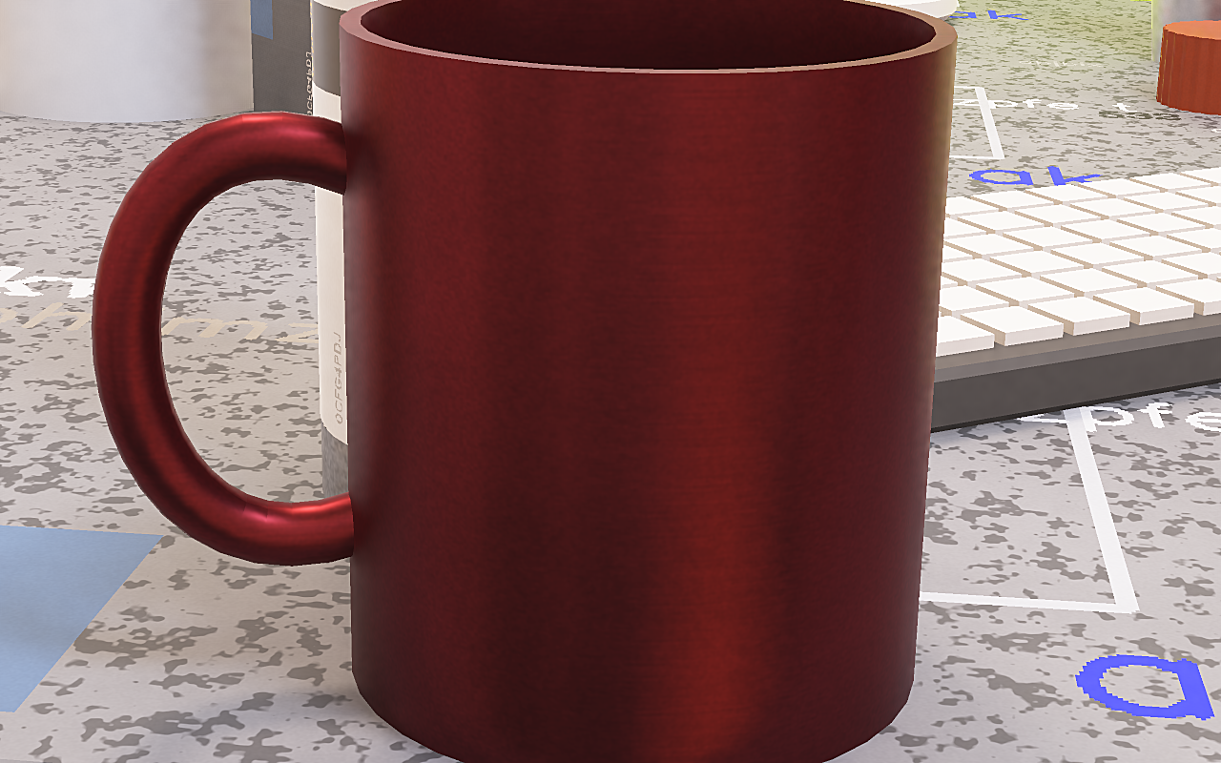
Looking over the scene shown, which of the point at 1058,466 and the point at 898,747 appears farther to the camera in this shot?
the point at 1058,466

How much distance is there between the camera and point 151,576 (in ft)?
1.211

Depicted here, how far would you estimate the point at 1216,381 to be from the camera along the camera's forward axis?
1.588 ft

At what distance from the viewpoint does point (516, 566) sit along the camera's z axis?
0.293m

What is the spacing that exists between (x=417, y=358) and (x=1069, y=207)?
12.74 inches

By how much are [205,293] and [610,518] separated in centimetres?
27.7

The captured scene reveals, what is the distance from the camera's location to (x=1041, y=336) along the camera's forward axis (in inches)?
18.36

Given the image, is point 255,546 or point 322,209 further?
point 322,209

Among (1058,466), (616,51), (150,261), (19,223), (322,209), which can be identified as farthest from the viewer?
(19,223)

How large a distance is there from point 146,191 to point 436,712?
8.5 cm

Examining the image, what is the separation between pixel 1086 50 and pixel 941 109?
2.241 ft

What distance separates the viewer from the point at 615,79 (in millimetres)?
270

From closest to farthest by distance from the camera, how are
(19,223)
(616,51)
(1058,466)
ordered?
(616,51) < (1058,466) < (19,223)

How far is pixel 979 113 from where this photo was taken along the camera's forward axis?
2.625ft

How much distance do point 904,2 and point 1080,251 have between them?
0.478 metres

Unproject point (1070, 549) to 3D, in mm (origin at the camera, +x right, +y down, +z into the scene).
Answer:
(84, 31, 389)

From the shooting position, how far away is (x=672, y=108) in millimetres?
271

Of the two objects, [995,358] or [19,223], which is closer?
[995,358]

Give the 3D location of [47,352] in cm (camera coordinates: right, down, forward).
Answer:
(-13.0, -0.7, 49.2)

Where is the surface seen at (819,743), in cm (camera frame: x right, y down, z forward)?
(3.0, 5.2, 30.7)

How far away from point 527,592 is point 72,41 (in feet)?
1.653

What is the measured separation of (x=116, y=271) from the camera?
0.999ft

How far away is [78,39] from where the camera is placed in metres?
0.742
